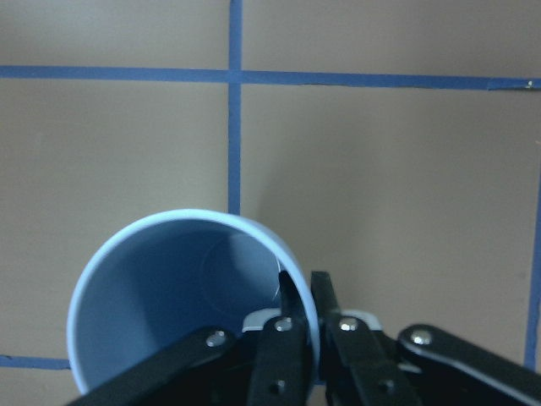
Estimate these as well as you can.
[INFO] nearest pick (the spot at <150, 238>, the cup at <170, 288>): the spot at <150, 238>
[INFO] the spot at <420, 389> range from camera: 0.101 meters
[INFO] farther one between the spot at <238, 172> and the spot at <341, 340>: the spot at <238, 172>
